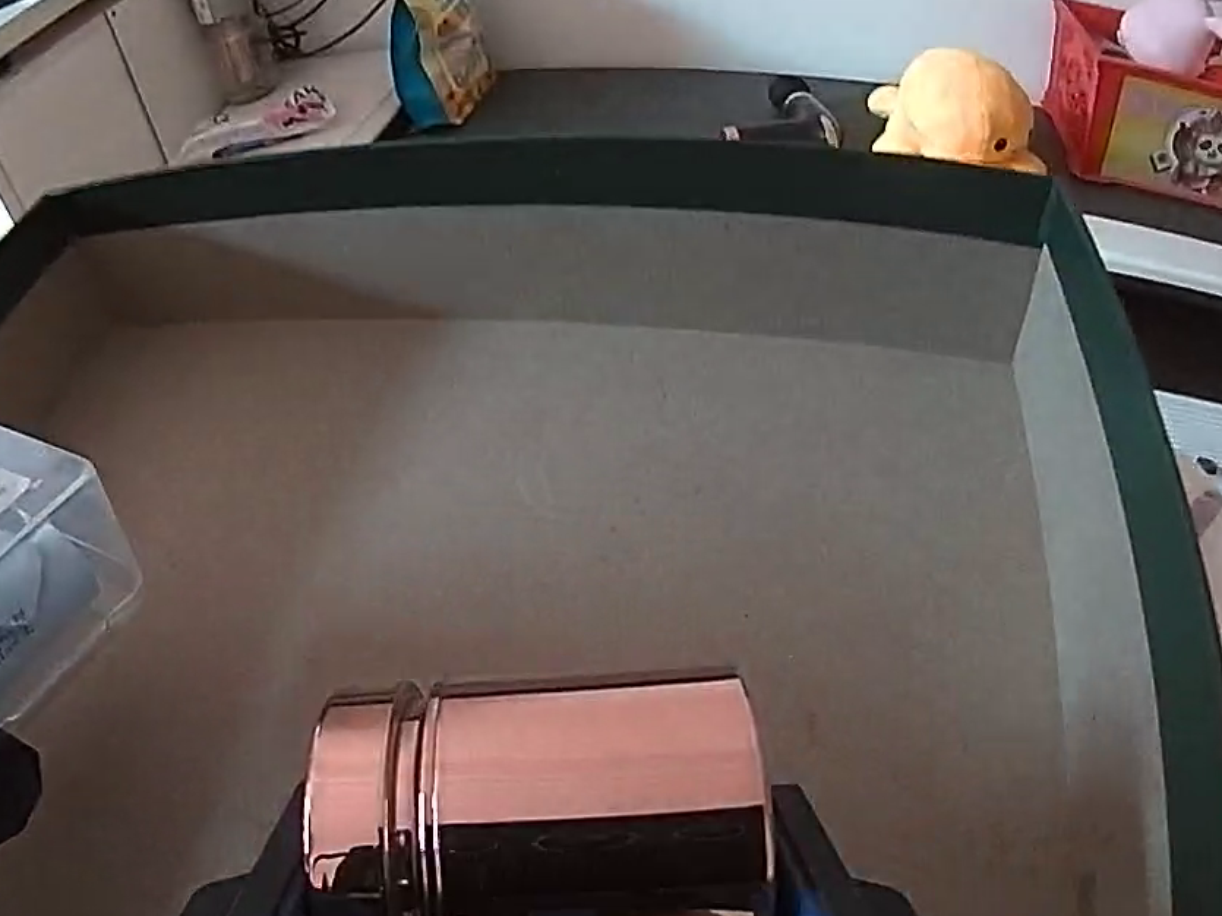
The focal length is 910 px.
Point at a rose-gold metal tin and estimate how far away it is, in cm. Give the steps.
Pixel: (507, 843)
Opposite edges: (305, 854), (770, 834)
Size in pixels = sqrt((770 - 305)**2 + (854 - 834)**2) = 465 px
True size ~ 4.9 cm
Depth = focal length * true size / size in pixels = 910 * 4.9 / 465 = 9.6 cm
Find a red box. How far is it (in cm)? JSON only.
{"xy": [1215, 142], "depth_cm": 68.0}
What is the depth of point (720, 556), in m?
0.176
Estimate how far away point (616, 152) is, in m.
0.185
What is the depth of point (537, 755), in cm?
9.5
